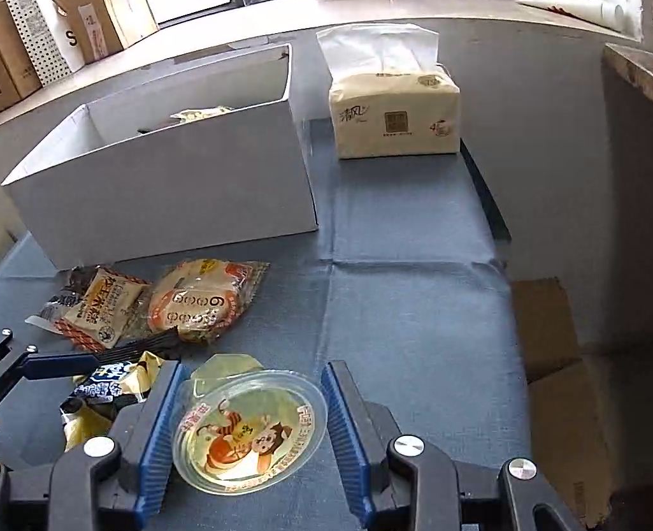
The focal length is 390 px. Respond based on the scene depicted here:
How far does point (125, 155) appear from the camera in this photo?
0.890 ft

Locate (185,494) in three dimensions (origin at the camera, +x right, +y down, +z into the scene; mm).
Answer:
(-75, 133, 186)

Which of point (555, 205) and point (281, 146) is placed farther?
point (555, 205)

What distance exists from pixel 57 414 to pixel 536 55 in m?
0.655

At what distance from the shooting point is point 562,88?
437 millimetres

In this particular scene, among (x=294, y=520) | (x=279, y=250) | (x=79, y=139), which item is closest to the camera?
(x=294, y=520)

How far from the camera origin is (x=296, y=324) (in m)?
0.268

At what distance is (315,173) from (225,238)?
4.99 inches

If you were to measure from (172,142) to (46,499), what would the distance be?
266mm

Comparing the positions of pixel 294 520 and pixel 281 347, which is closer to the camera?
pixel 294 520

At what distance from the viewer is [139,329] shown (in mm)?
275

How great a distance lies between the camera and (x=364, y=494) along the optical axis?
2.77 inches

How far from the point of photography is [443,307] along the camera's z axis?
0.262m

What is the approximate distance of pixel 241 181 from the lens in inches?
11.77

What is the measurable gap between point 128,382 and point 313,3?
729mm

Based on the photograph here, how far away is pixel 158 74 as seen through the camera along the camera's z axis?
1.583 ft

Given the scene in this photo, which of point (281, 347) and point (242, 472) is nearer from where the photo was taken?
point (242, 472)

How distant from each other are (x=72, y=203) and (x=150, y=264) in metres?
0.094

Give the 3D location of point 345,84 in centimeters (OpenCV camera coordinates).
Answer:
(2.6, -18.7, 37.8)

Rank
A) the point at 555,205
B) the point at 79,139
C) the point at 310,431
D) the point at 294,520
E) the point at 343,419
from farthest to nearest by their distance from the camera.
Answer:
the point at 555,205, the point at 79,139, the point at 294,520, the point at 310,431, the point at 343,419

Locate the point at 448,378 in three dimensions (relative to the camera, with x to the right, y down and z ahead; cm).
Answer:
(7.6, 6.7, 22.4)

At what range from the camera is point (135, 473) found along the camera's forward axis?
0.066m

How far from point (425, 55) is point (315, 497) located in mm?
392
